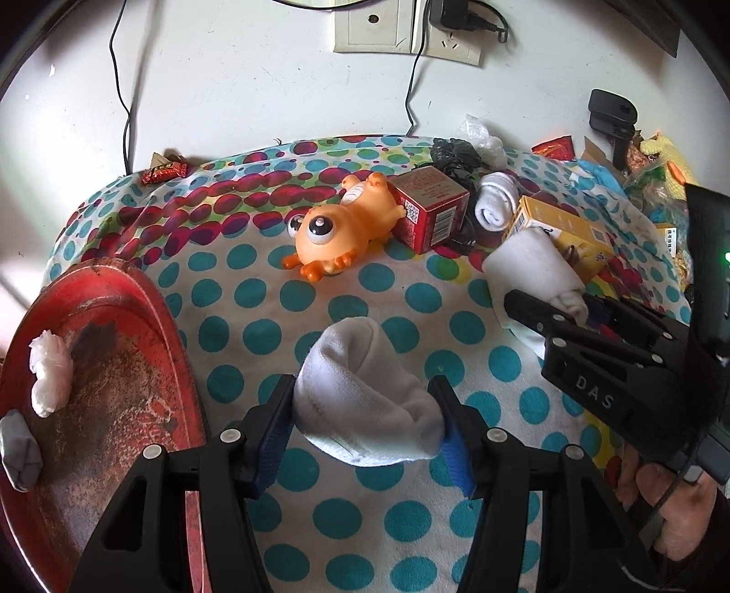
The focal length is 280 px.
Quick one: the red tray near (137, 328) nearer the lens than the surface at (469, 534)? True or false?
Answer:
false
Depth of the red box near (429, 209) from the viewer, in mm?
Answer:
164 mm
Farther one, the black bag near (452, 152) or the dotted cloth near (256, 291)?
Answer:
the black bag
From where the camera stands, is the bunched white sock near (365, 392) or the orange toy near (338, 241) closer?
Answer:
the bunched white sock
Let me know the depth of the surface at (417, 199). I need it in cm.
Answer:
16.9 cm
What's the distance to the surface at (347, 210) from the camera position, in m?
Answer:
0.163 m
